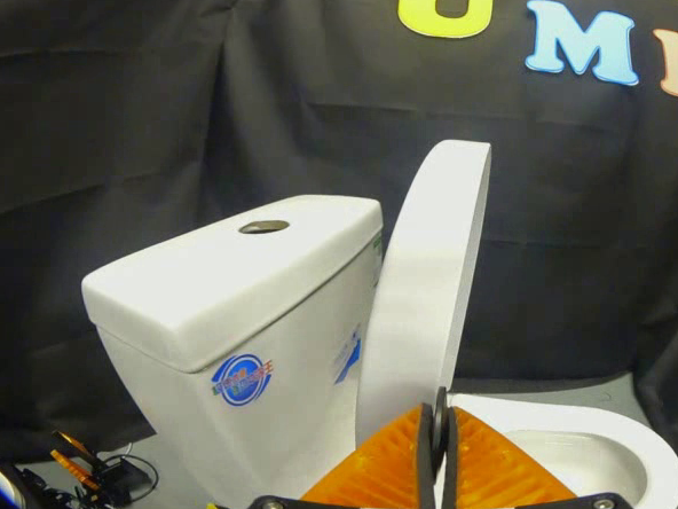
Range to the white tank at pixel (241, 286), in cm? Depth: 22.7 centimetres.
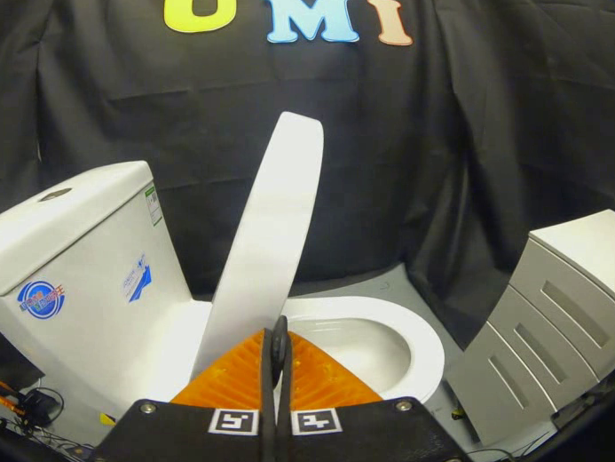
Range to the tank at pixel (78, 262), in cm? Depth: 23.5 centimetres.
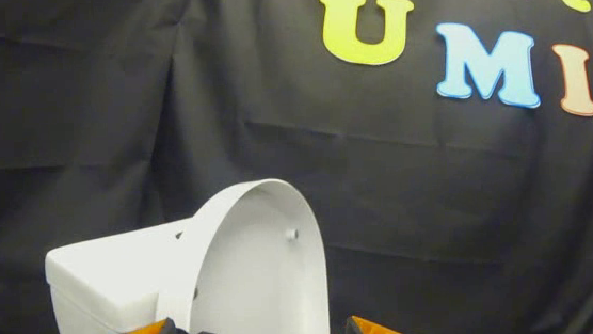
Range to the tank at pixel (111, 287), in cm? Depth: 21.9 centimetres.
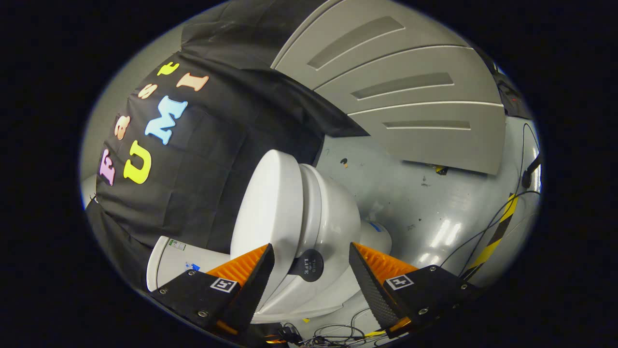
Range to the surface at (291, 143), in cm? Depth: 114.4 centimetres.
